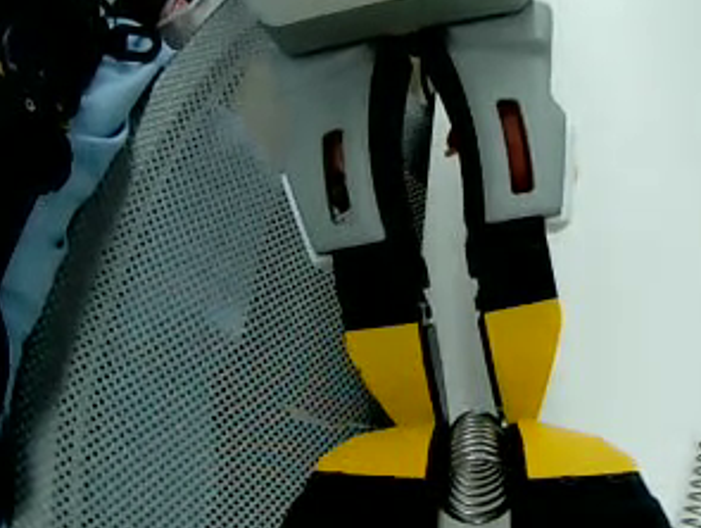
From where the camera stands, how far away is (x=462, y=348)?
0.835 feet

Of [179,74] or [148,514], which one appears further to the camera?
[179,74]

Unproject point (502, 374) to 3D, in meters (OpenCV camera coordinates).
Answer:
(0.039, 0.030, 0.126)

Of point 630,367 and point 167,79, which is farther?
point 167,79

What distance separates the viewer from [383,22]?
121 millimetres

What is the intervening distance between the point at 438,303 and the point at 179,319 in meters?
0.137

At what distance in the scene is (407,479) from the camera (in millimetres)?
86

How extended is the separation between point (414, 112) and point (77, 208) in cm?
23.5

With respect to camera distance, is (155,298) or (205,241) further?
(205,241)

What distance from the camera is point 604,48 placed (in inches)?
11.94

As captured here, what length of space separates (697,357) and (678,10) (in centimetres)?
27.8

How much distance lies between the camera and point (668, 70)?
0.893 ft

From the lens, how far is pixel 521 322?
0.123m

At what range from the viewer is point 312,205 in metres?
0.140

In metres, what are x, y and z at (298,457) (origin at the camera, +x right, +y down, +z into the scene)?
(-0.031, 0.099, 0.246)

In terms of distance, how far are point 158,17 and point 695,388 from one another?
73.48 inches

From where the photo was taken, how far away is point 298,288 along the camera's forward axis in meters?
0.278

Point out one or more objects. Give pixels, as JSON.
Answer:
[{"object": "grey mesh chair", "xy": [174, 388]}]
